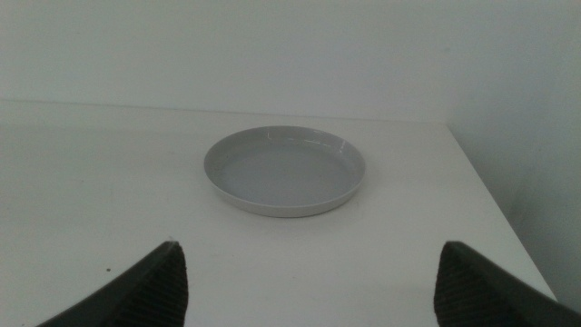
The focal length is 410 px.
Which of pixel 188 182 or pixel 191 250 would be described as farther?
pixel 188 182

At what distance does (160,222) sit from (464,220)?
11.85 inches

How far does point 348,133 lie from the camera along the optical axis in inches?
23.08

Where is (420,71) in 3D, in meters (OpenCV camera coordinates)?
(0.194, -0.134, 0.587)

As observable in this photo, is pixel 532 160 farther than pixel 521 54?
Yes

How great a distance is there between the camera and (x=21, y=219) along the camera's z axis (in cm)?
38.5

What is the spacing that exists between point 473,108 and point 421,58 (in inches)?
4.47

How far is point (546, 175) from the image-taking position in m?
0.586

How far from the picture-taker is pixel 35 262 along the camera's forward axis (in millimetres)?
338

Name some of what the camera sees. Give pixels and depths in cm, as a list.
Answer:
- grey bowl [286,168]: 48.4 cm

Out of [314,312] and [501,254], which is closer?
[314,312]

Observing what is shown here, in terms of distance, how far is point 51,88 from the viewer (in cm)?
63.1

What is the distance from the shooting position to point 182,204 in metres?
0.418

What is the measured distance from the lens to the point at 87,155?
1.641ft

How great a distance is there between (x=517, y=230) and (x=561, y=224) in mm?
120

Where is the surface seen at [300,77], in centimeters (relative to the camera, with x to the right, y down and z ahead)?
(2.4, -12.8, 59.9)

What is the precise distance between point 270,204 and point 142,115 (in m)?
0.297

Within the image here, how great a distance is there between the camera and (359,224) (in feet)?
1.315
